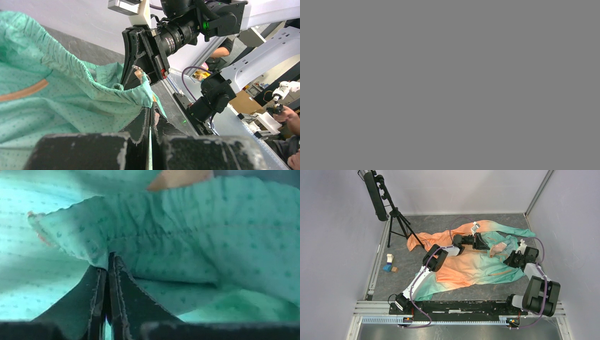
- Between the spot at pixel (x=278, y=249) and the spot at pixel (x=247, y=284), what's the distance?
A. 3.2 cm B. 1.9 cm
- B
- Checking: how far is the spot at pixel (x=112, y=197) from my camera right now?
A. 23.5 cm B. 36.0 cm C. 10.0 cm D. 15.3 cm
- D
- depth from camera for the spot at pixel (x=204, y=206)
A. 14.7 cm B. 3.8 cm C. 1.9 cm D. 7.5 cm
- A
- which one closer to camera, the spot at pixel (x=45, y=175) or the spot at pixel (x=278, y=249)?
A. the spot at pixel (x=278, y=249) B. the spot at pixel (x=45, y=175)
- A
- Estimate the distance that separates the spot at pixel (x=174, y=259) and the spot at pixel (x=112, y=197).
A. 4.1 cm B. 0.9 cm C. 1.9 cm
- A
